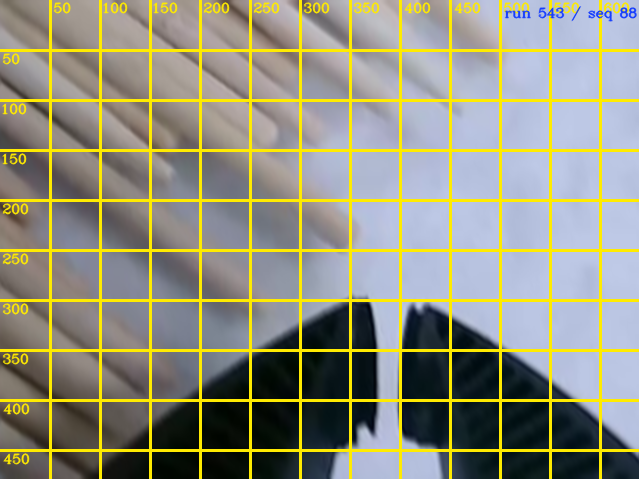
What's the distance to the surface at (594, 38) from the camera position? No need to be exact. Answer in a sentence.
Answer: The depth is 16 cm.
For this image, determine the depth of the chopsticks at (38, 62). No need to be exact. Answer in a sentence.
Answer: The depth is 14 cm.
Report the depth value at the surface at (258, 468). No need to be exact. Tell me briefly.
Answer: Looks like 10 cm.
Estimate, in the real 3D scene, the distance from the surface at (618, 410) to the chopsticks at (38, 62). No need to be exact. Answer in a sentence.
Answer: That's roughly 11 cm.
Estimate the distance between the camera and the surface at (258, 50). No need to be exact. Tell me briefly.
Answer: 14 cm.
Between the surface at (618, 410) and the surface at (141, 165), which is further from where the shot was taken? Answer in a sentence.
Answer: It would be the surface at (618, 410).
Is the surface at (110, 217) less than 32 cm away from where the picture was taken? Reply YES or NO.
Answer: YES
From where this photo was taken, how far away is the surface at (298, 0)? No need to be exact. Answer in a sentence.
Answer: The camera is 15 cm from the surface at (298, 0).
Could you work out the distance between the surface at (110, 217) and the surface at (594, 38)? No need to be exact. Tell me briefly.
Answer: 9 cm
